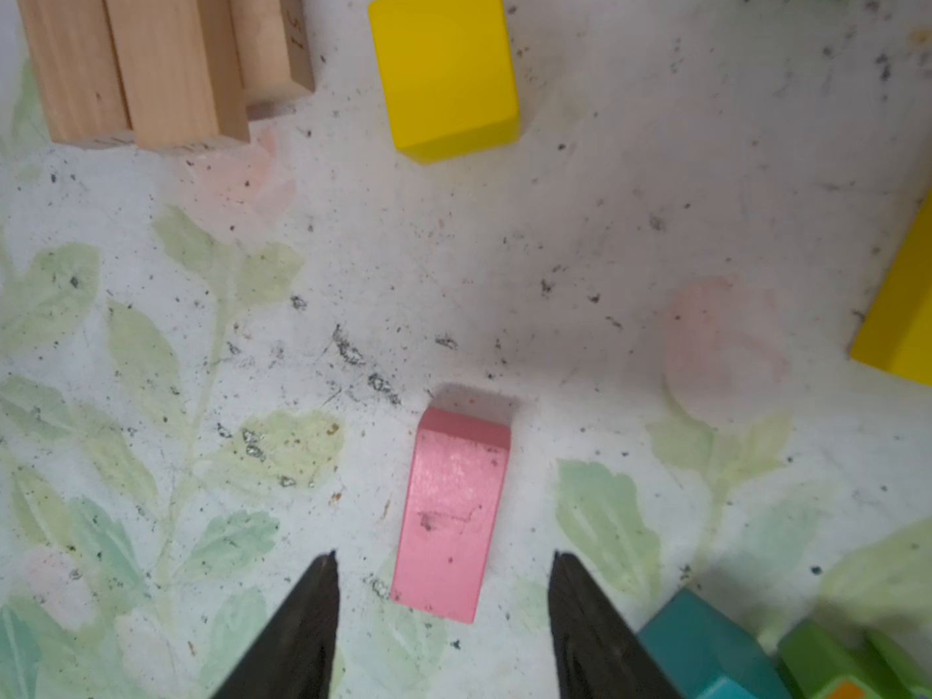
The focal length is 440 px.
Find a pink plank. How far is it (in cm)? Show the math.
Location: (449, 513)
Edge pixels: (430, 612), (468, 417)
Apparent size = √((468 - 430)² + (612 - 417)²) = 199 px
True size ≈ 6.2 cm
Depth = focal length · true size / apparent size = 440 · 6.2 / 199 = 13.7 cm
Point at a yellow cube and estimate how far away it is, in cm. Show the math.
Location: (446, 58)
Edge pixels: (381, 78), (511, 52)
Apparent size = √((511 - 381)² + (78 - 52)²) = 133 px
True size ≈ 3.0 cm
Depth = focal length · true size / apparent size = 440 · 3.0 / 133 = 9.9 cm
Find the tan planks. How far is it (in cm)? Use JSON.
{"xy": [130, 24], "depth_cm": 10.9}
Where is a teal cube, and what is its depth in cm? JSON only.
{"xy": [699, 648], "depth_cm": 12.8}
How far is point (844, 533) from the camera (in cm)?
13.3
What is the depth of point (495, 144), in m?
0.12
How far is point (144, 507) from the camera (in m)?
0.17
